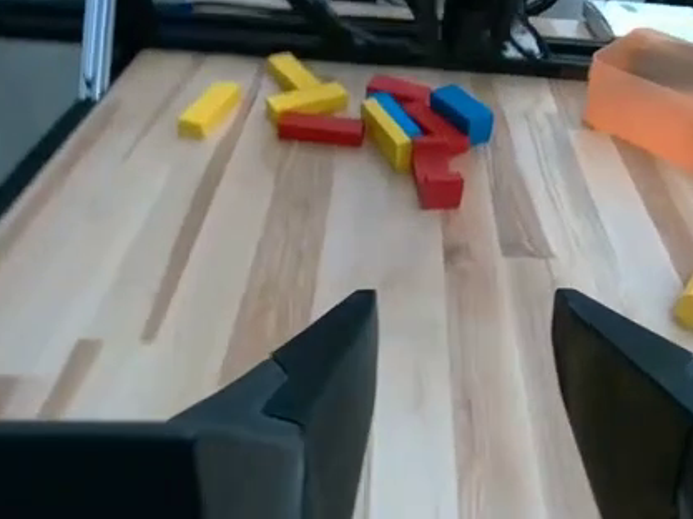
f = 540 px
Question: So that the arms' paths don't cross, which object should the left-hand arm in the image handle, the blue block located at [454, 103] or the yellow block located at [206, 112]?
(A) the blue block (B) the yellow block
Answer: B

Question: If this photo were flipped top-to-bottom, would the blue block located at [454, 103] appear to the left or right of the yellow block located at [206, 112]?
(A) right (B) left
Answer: A

